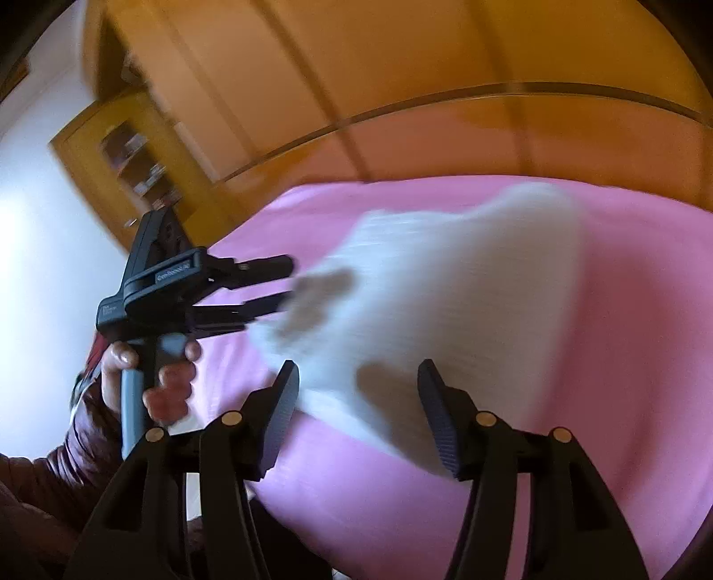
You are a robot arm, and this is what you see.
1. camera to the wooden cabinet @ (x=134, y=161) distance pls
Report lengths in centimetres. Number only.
132
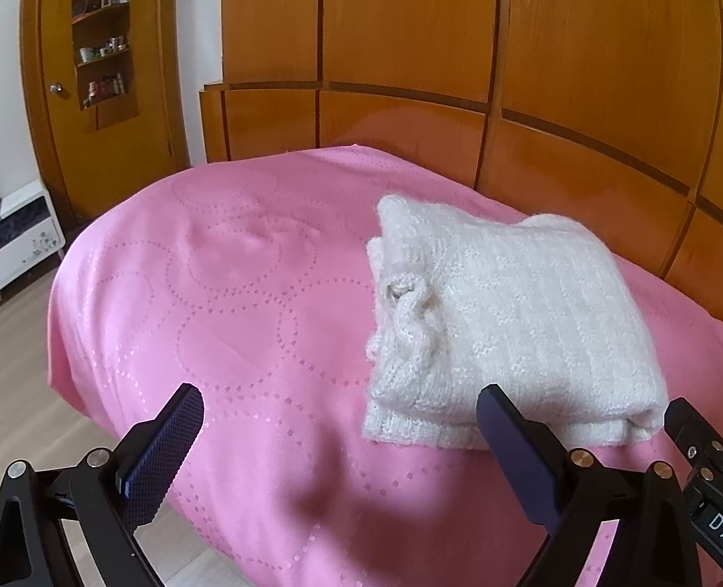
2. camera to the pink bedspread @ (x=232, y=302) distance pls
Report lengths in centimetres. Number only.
25
